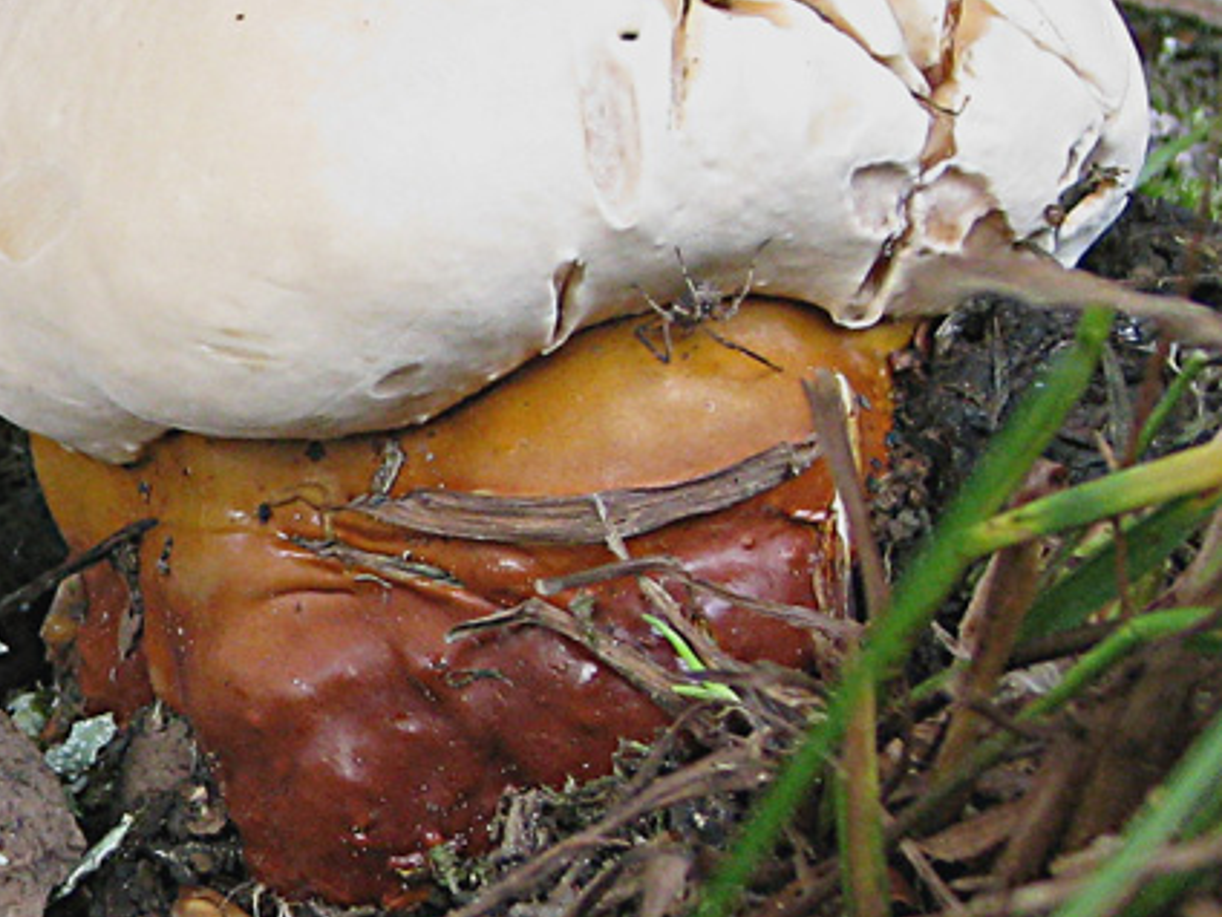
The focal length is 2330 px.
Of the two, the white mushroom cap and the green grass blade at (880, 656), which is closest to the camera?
green grass blade
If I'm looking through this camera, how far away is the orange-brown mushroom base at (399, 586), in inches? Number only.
8.2
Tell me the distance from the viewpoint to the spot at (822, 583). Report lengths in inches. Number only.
8.1
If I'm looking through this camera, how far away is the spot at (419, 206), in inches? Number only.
7.3
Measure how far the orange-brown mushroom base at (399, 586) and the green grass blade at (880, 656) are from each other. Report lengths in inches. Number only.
2.6
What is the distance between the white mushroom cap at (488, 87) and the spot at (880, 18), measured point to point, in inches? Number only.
1.4
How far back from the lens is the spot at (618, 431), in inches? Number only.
8.1
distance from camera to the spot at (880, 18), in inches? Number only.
7.7
